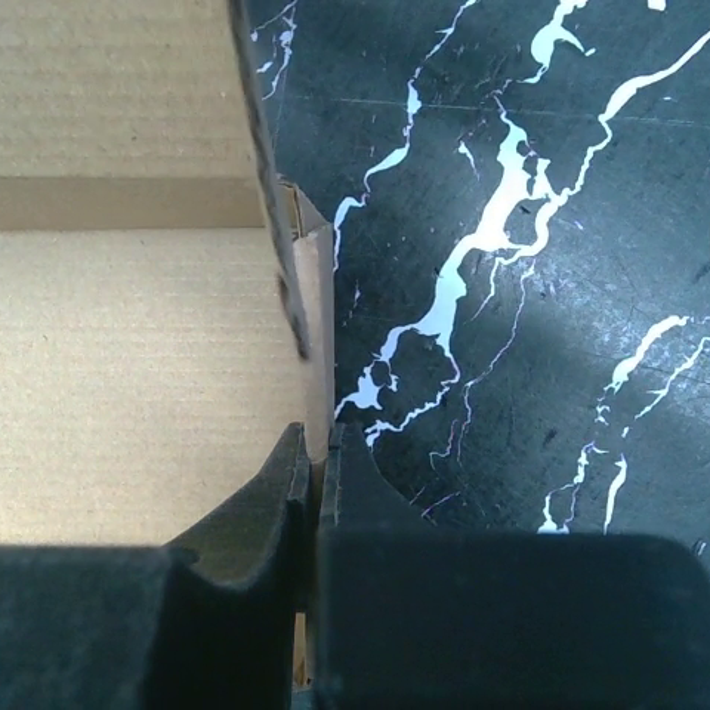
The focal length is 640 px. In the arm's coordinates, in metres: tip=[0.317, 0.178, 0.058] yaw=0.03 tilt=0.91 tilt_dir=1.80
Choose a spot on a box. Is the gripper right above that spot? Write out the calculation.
Box: at (22, 380)
Spot straight below the gripper: (364, 422)
Gap right in the picture ~ -0.088 m
Gap up in the picture ~ 0.013 m
Picture right, in the arm's axes = (cos(yaw), sin(yaw)) = (cos(0.03), sin(0.03)) = (1.000, 0.030)
Picture up, in the arm's axes = (-sin(yaw), cos(yaw)) = (-0.030, 1.000)
Move = gap right * picture right + gap up * picture up = -0.088 * (1.000, 0.030) + 0.013 * (-0.030, 1.000) = (-0.088, 0.010) m
Goal = tip + move = (0.317, 0.178) + (-0.088, 0.010) = (0.229, 0.188) m
Length of the move = sqrt((-0.088)**2 + 0.010**2) = 0.089 m
Lined up (within 0.02 m)? 0.089 >= 0.02, so no
